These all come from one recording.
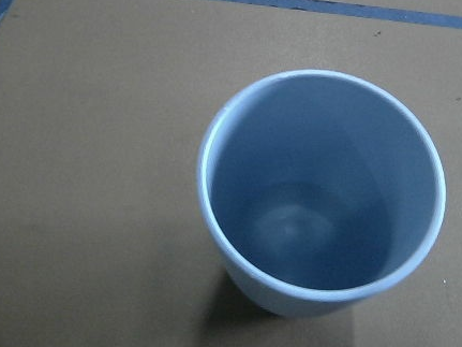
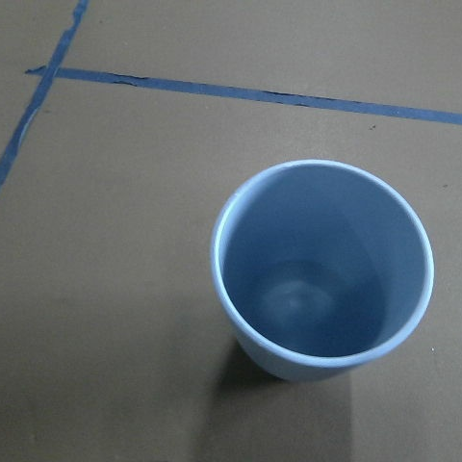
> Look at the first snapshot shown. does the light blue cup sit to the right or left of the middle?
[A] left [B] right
[B] right
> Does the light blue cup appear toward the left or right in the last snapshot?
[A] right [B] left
[A] right
